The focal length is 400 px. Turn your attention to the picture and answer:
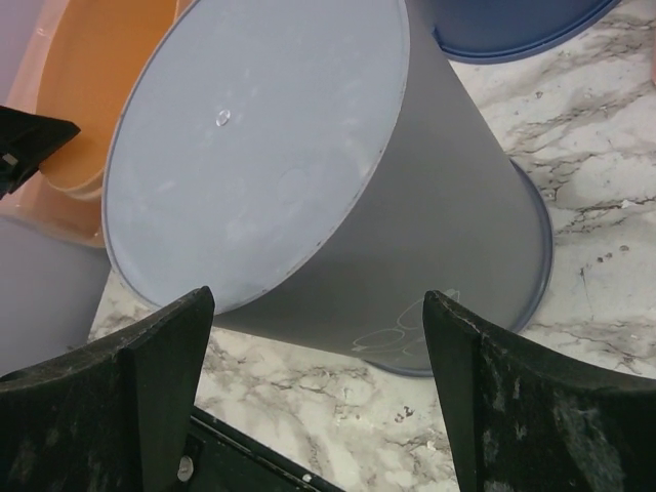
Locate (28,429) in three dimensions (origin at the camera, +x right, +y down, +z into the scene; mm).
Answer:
(-46, 28, 61)

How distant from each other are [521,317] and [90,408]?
1.066 ft

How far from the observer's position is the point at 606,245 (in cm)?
32.5

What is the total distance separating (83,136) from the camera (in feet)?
1.335

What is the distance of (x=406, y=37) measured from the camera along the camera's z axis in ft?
0.478

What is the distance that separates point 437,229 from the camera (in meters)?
0.179

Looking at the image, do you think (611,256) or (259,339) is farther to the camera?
(259,339)

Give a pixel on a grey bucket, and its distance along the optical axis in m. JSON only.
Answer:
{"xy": [277, 154], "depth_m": 0.167}

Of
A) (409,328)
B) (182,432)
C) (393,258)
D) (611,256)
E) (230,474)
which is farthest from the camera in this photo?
(230,474)

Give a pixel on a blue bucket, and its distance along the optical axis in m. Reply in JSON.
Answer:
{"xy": [513, 26], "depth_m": 0.381}

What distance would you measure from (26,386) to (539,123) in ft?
1.391

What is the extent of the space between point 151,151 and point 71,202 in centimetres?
36.3

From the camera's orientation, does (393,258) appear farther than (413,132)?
Yes

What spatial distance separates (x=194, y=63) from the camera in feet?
0.715

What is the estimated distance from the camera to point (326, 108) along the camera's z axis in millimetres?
159

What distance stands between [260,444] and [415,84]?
43.2 cm

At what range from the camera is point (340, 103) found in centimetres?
15.6

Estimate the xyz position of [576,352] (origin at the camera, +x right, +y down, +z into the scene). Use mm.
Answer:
(196, 82, 317)

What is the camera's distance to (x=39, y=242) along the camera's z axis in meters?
0.653
